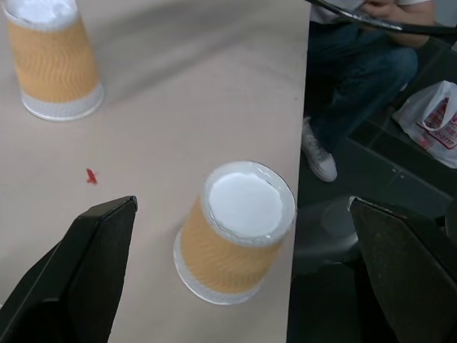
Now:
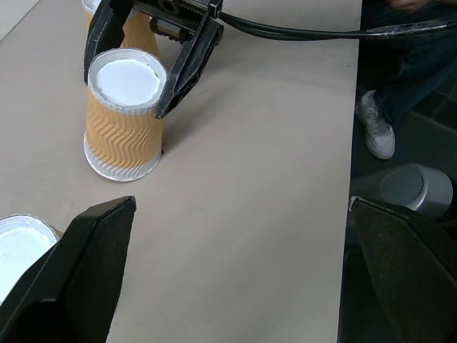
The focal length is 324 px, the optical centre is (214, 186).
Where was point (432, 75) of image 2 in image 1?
[369, 108]
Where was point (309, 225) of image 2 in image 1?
hidden
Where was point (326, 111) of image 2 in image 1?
[272, 143]
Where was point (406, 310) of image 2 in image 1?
on the gripper
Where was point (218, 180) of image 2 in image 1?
[157, 215]
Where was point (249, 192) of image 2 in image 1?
hidden
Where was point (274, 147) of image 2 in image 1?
hidden
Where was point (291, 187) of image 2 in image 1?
hidden
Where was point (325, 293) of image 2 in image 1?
out of view
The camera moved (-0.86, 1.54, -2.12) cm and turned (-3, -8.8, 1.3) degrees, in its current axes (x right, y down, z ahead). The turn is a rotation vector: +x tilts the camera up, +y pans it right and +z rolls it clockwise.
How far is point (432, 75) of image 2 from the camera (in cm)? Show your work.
In image 1: (369, 108)
Lens distortion: small
Corrected for the turn = (369, 108) rotated by (3, 8.8, -1.3) degrees = (436, 77)
Disparity in x = 436 − 432 = 4 px, too small to triangulate
Estimated depth ≈ 101.5 cm
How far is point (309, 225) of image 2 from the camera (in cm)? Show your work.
In image 1: hidden, so can't triangulate
Estimated depth ≈ 25.8 cm
